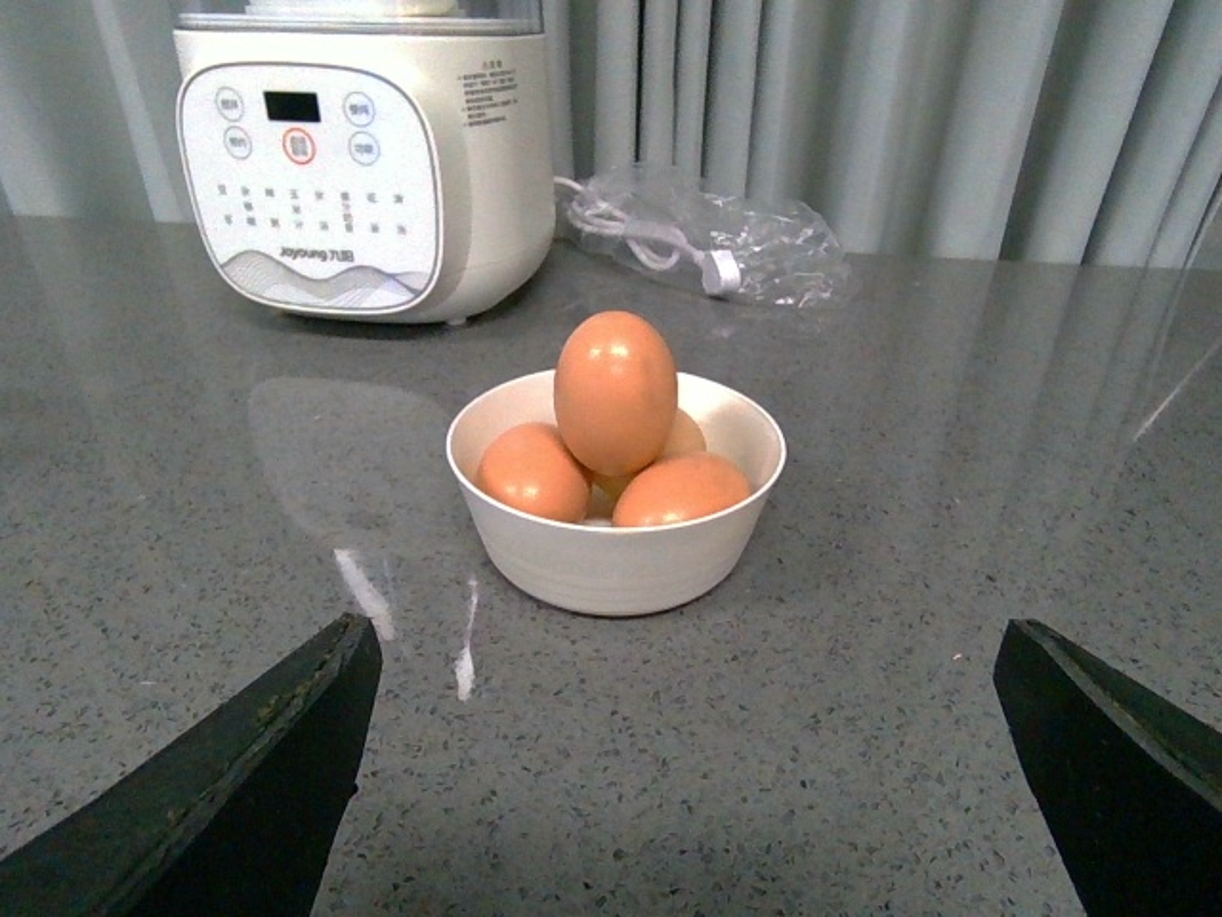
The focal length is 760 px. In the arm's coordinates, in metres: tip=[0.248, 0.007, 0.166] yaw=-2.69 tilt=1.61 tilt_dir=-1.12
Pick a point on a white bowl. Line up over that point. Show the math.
White bowl: at (587, 568)
Going straight down, the gripper lands: below the image
Error right in the image ≈ -0.018 m
Error up in the image ≈ 0.114 m
Image right, in the arm's axes = (cos(yaw), sin(yaw)) = (cos(-2.69), sin(-2.69)) = (-0.900, -0.436)
Image up, in the arm's axes = (-sin(yaw), cos(yaw)) = (0.436, -0.900)
Move = error right × image right + error up × image up = -0.018 × (-0.900, -0.436) + 0.114 × (0.436, -0.900) = (0.066, -0.095) m
Goal = tip + move = (0.248, 0.007) + (0.066, -0.095) = (0.314, -0.088) m
Distance to move = √(0.066² + (-0.095)²) = 0.116 m
Lined up already (within 0.02 m)? 0.116 ≥ 0.02, so no
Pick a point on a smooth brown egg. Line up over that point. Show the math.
Smooth brown egg: at (694, 486)
Going straight down, the gripper lands: below the image
Error right in the image ≈ 0.017 m
Error up in the image ≈ 0.141 m
Image right, in the arm's axes = (cos(yaw), sin(yaw)) = (cos(-2.69), sin(-2.69)) = (-0.900, -0.436)
Image up, in the arm's axes = (-sin(yaw), cos(yaw)) = (0.436, -0.900)
Move = error right × image right + error up × image up = 0.017 × (-0.900, -0.436) + 0.141 × (0.436, -0.900) = (0.046, -0.134) m
Goal = tip + move = (0.248, 0.007) + (0.046, -0.134) = (0.294, -0.127) m
Distance to move = √(0.046² + (-0.134)²) = 0.142 m
Lined up already (within 0.02 m)? 0.142 ≥ 0.02, so no
